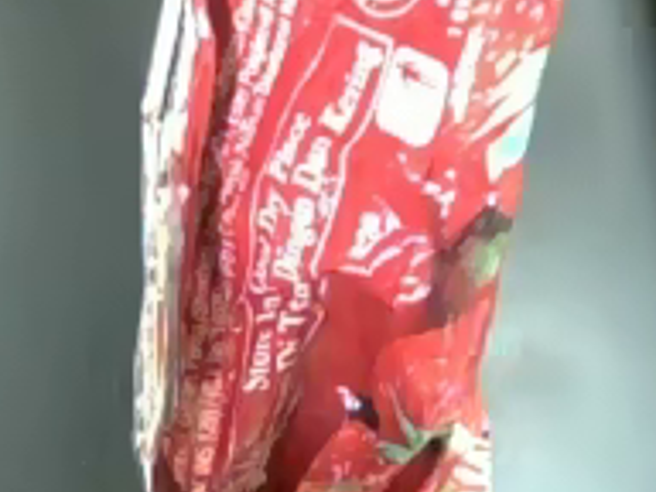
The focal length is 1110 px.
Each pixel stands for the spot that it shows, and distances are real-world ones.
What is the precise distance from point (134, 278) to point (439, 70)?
87 mm

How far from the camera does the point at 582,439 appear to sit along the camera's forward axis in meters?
0.192

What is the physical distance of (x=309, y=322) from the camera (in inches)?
3.97

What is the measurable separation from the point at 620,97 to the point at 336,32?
9.8cm

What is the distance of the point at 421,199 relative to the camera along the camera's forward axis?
104 millimetres

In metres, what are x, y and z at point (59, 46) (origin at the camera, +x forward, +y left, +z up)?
(0.170, 0.042, 0.031)

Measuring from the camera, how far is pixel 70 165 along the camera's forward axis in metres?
0.172

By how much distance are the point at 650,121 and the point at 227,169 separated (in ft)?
0.357

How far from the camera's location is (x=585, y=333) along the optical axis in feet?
0.621

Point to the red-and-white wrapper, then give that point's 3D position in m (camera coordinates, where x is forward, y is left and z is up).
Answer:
(350, 172), at (0.101, -0.002, 0.007)

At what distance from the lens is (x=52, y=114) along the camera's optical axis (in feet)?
0.561

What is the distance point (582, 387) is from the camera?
19.0cm

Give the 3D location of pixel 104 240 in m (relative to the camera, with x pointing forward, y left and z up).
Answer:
(0.175, 0.036, 0.001)

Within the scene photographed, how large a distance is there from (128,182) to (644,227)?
84mm

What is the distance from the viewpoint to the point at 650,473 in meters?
0.194
